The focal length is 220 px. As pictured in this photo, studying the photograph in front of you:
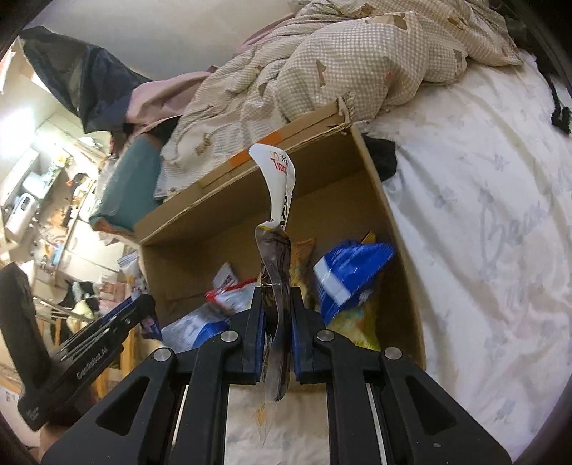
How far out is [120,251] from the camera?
2.277 metres

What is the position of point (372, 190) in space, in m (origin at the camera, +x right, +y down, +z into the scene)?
(0.101, -0.051, 0.214)

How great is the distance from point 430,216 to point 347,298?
0.162 meters

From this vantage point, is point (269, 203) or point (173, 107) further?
point (173, 107)

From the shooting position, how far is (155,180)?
2.249 feet

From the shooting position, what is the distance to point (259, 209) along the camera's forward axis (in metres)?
0.262

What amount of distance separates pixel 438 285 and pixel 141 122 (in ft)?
3.433

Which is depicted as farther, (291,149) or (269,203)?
(269,203)

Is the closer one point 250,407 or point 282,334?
point 282,334

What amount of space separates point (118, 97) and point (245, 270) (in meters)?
1.011

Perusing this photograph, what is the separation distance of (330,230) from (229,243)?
144 millimetres

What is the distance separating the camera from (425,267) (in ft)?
0.636

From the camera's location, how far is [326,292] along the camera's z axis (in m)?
0.142

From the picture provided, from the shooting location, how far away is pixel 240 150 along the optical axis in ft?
1.615

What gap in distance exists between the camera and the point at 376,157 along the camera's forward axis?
0.858ft

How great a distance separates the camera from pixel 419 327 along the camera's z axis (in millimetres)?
111

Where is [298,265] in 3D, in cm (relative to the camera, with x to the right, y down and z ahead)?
(2.0, 2.6, 20.9)

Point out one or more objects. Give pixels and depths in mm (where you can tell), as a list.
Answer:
- blue packet (349, 272): 136 mm
- white header (275, 211)
- box (381, 211)
- white printed sheet (483, 233)
